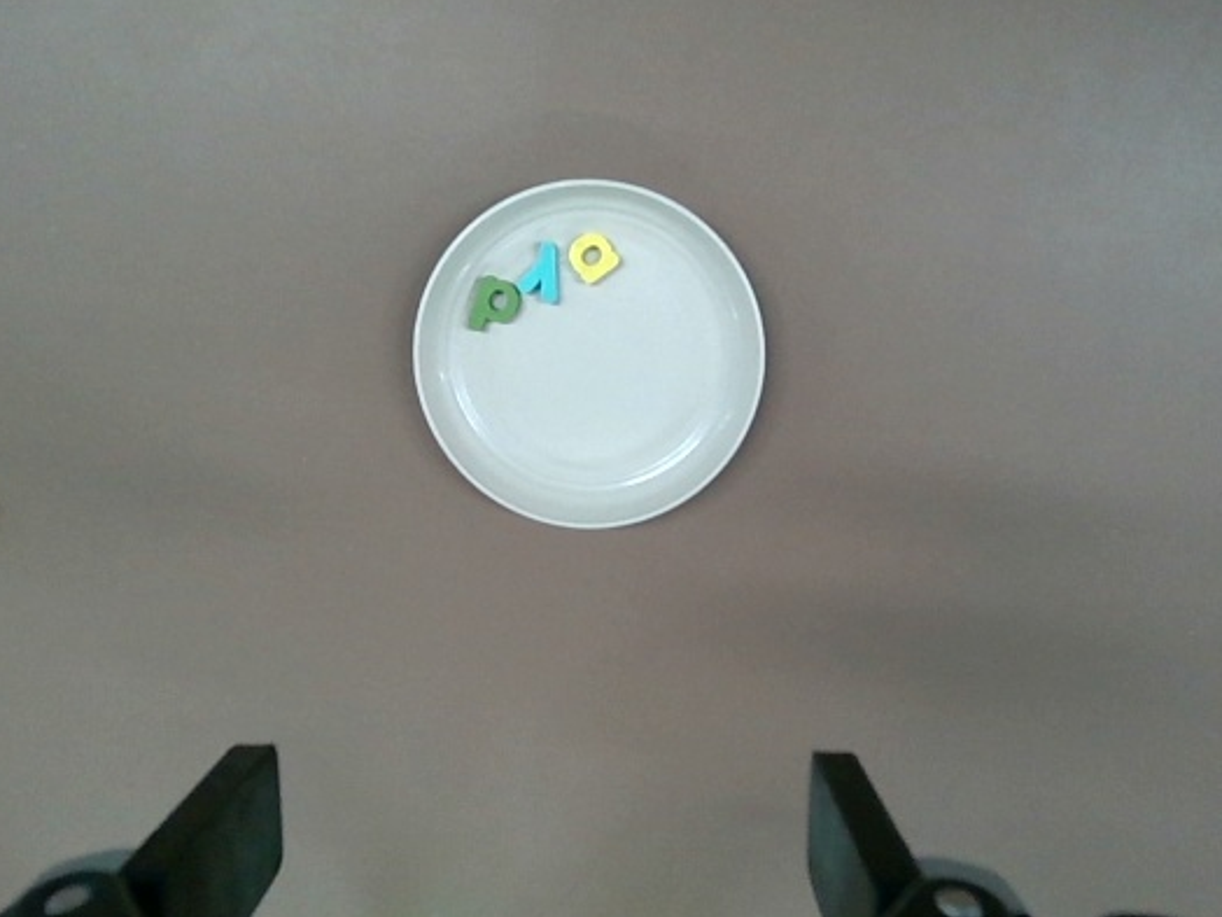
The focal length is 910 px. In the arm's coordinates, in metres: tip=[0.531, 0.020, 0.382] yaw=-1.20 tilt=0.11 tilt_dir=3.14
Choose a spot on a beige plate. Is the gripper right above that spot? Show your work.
Beige plate: pixel (609, 428)
Where the gripper would land: (613, 402)
Offset right in the image ≈ -0.003 m
Offset up in the image ≈ -0.015 m
Image right, in the arm's axes = (cos(yaw), sin(yaw)) = (cos(-1.20), sin(-1.20)) = (0.362, -0.932)
Image up, in the arm's axes = (-sin(yaw), cos(yaw)) = (0.932, 0.362)
Move = offset right · image right + offset up · image up = -0.003 · (0.362, -0.932) + (-0.015) · (0.932, 0.362) = (-0.015, -0.003) m
New position = tip + move = (0.531, 0.020) + (-0.015, -0.003) = (0.516, 0.017) m
Length of the move = √((-0.015)² + (-0.003)²) = 0.015 m
Lined up (within 0.02 m)? 0.015 < 0.02, so yes
